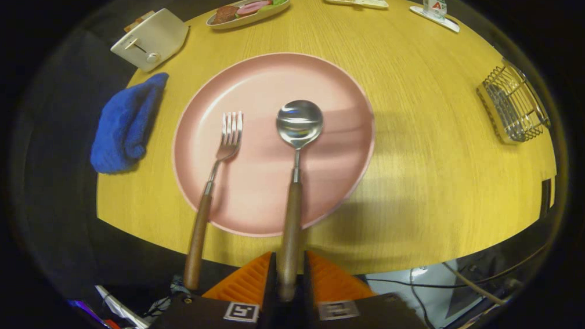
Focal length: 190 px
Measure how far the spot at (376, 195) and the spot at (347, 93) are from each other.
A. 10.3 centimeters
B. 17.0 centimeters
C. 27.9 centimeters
A
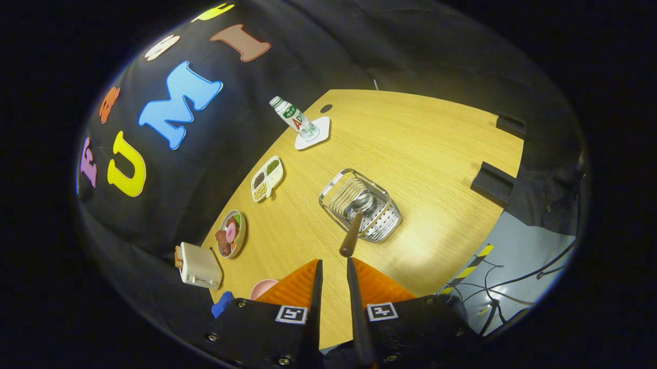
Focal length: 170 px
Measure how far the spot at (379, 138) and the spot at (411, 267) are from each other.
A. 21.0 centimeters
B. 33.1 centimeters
B
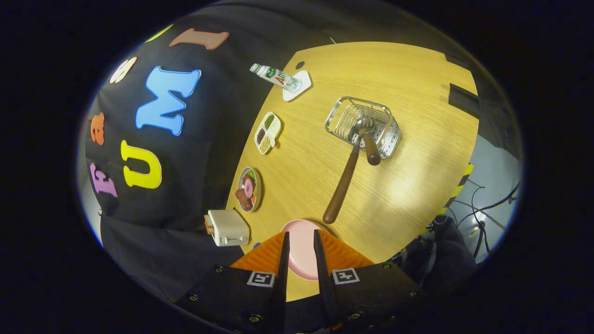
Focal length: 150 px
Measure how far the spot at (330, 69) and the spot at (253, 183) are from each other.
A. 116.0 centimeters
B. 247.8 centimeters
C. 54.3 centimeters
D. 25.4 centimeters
C
